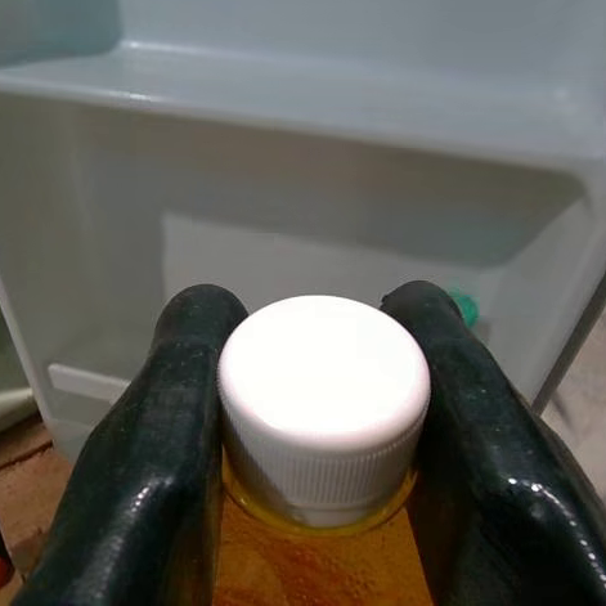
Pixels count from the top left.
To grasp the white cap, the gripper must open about 2.5 centimetres.
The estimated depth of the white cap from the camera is 6.5 centimetres.
